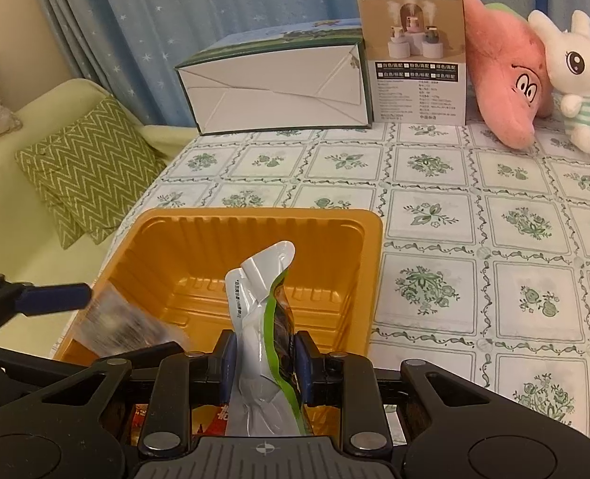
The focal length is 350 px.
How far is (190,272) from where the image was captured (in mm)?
326

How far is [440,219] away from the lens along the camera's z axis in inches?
12.53

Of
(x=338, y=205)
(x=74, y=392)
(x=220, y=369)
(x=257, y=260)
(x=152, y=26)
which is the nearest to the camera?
(x=74, y=392)

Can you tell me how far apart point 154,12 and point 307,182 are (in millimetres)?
940

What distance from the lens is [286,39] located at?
1.469ft

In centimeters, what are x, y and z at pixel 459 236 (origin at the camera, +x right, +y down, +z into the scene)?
(15.0, -0.4, 30.0)

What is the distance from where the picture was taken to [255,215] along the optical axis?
27.5 cm

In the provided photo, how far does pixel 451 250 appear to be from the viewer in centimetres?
29.2

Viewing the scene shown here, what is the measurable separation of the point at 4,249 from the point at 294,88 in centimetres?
107.5

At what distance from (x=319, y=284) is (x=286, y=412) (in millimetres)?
180

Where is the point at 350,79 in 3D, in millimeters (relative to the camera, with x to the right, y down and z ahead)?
(75, -206, 422)

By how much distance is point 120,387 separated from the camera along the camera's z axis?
72 mm

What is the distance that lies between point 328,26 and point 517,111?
0.306 m

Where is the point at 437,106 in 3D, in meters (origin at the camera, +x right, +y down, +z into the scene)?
(0.196, -0.180, 0.429)

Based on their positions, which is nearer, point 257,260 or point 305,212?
point 257,260

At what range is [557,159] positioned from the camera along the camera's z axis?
0.350m

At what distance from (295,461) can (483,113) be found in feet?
1.564

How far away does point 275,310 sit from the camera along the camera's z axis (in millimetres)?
134

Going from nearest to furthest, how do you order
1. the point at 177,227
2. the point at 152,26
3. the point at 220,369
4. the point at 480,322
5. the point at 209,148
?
1. the point at 220,369
2. the point at 480,322
3. the point at 177,227
4. the point at 209,148
5. the point at 152,26

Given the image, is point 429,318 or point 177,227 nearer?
point 429,318

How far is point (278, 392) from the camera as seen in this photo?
11.6 cm

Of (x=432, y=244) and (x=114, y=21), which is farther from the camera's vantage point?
(x=114, y=21)

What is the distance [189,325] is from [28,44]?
148.5 centimetres
